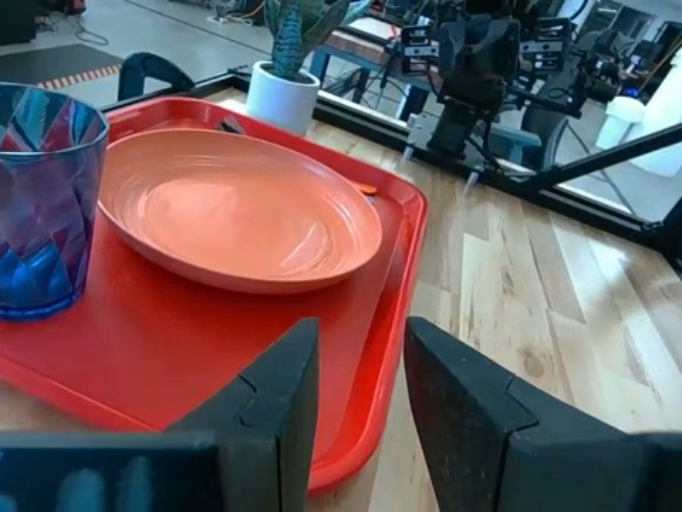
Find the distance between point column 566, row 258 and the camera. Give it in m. 0.592 m
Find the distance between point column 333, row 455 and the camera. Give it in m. 0.243 m
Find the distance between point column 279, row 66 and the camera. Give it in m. 0.619 m
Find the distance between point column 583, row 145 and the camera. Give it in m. 4.364 m
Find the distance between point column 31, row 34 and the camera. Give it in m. 3.091 m
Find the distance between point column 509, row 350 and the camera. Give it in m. 0.389 m
